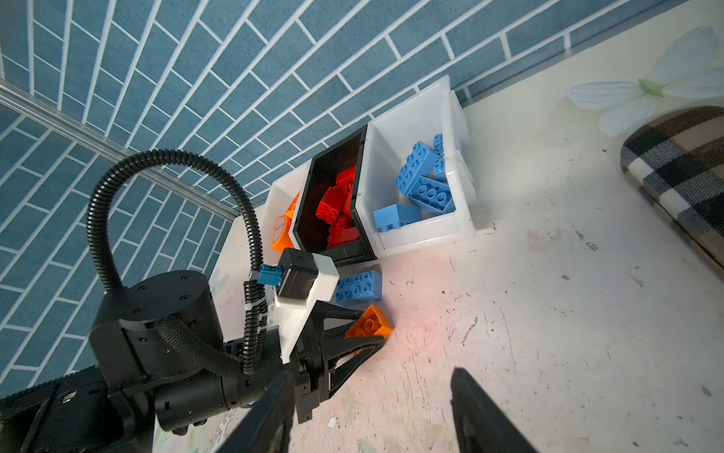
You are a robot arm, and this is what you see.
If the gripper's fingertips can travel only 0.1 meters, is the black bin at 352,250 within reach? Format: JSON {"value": false}
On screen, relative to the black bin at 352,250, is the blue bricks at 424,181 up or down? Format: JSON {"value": "up"}
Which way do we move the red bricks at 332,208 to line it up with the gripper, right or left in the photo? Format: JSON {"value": "right"}
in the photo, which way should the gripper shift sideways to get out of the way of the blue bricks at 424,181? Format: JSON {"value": "left"}
